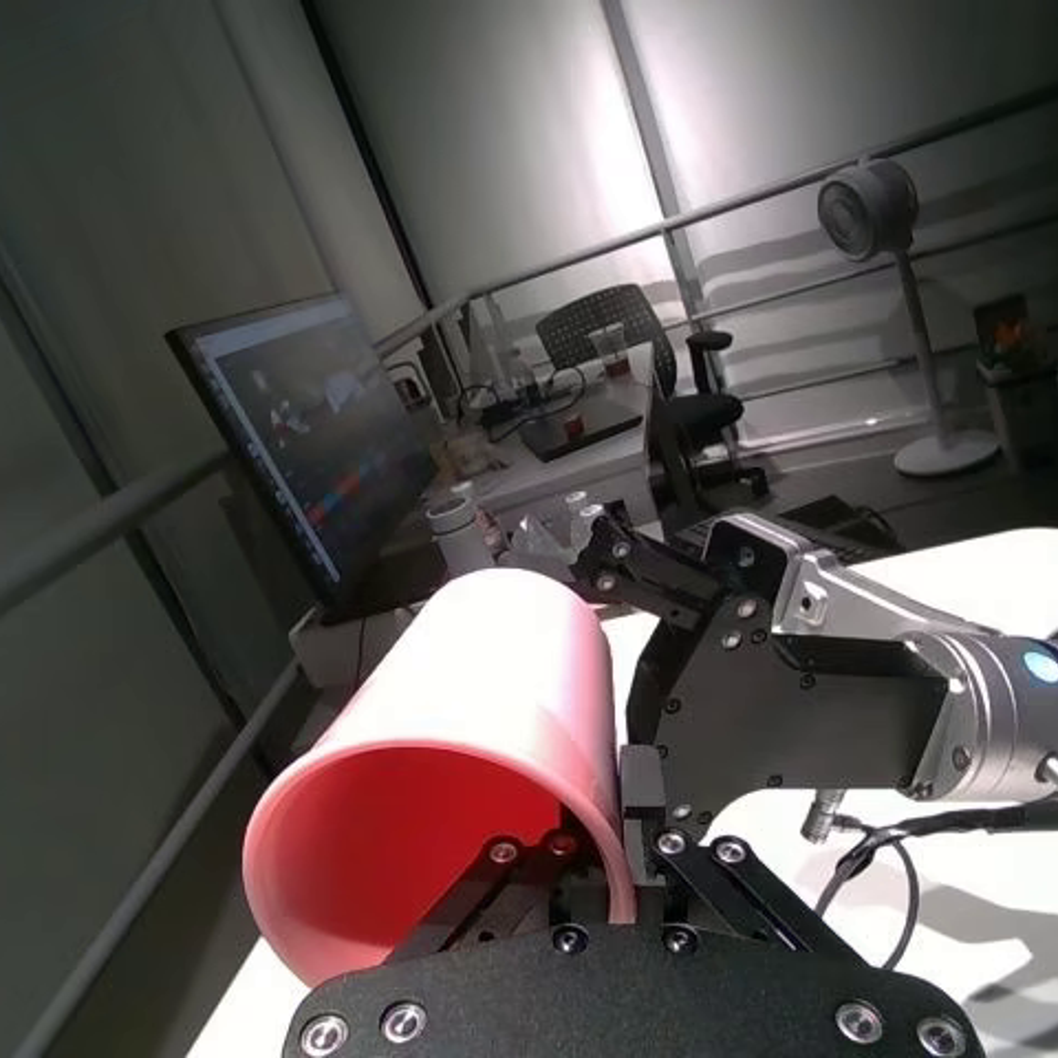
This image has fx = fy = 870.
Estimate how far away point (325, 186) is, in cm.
283.9
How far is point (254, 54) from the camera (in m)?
2.524
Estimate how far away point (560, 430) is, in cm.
189.7
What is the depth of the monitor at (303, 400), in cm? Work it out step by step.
Actual size ≈ 35.8 cm
Opposite edges: (253, 314), (384, 538)
Apparent size = √((384 - 253)² + (538 - 314)²) = 259 px
Depth = focal length · actual size / apparent size = 870 · 35.8 / 259 = 120.3 cm
